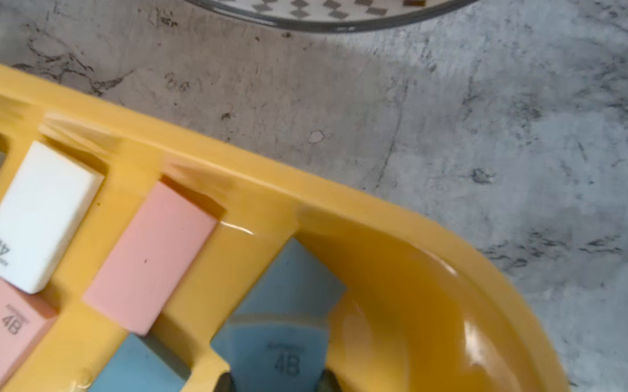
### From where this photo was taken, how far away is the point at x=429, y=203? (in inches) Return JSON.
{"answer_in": 6.0}

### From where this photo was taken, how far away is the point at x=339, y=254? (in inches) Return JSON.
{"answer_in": 5.2}

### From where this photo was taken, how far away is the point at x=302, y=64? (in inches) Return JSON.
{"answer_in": 5.9}

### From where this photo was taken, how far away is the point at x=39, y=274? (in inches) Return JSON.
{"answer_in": 4.9}

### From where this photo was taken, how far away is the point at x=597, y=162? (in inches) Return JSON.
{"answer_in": 6.2}

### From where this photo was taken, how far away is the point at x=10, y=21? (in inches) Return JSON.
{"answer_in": 5.7}

